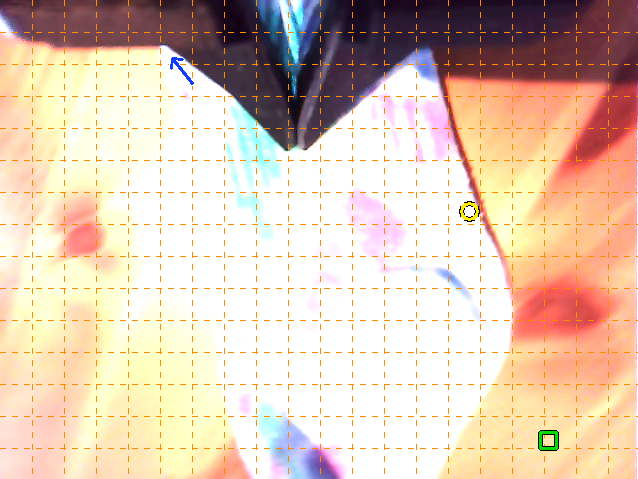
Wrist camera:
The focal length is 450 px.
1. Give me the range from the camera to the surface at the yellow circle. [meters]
approx. 0.122 m
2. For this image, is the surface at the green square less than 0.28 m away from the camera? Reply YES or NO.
YES
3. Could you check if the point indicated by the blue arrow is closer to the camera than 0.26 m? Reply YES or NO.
YES
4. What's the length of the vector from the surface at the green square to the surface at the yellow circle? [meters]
approx. 0.071 m
